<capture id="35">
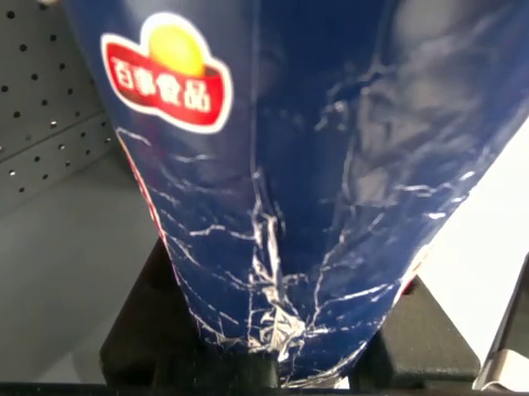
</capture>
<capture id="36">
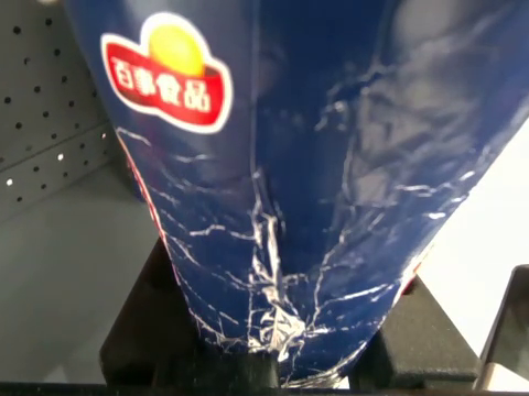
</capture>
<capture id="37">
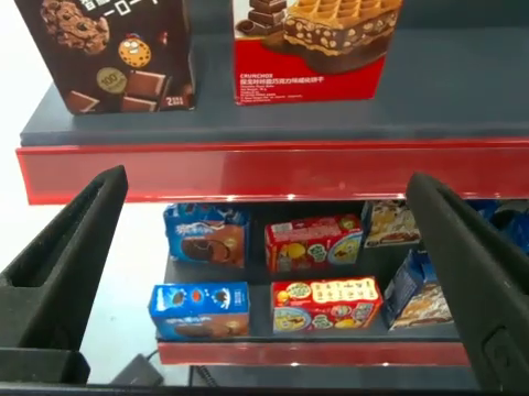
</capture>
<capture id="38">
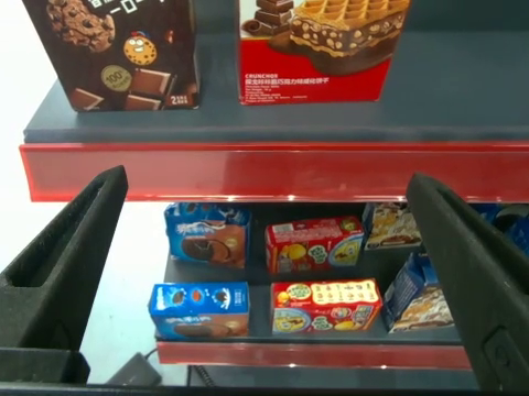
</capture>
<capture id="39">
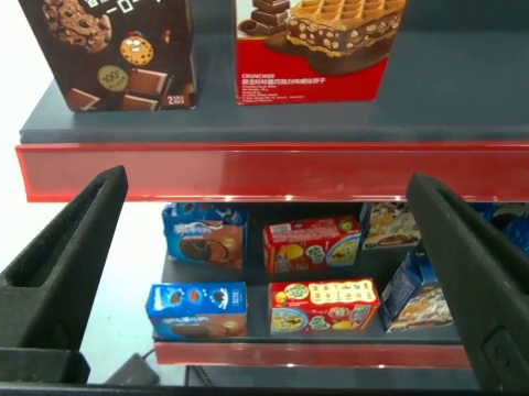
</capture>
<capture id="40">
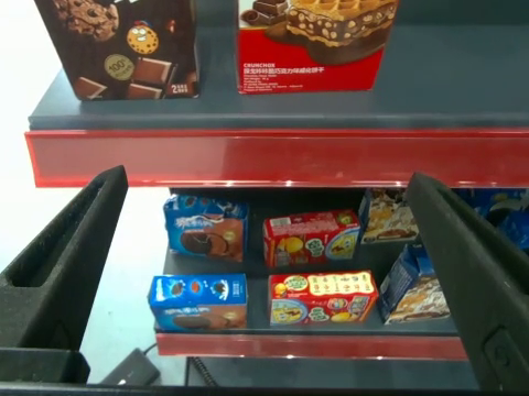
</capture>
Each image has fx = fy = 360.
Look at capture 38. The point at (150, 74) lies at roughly 9 in from the camera.
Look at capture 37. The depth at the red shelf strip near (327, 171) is 9 in.
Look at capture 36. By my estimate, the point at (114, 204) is 14 in from the camera.
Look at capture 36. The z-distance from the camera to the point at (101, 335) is 11 in.
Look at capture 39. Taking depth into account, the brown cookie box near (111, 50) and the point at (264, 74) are 4 in apart.
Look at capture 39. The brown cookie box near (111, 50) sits 8 in from the camera.
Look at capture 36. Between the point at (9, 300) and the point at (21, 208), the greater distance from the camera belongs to the point at (21, 208).
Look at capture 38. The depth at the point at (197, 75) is 9 in.
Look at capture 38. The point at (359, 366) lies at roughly 21 in from the camera.
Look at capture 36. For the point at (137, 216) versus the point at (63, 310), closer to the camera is the point at (63, 310).
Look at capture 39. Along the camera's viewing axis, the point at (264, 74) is 9 in out.
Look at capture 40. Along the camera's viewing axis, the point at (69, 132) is 9 in out.
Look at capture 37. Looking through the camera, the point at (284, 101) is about 10 in away.
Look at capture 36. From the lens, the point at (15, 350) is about 10 in away.
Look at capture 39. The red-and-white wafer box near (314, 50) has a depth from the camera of 9 in.
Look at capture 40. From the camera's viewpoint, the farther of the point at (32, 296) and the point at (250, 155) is the point at (250, 155).
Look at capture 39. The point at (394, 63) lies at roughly 11 in from the camera.
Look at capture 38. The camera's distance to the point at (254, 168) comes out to 9 in.
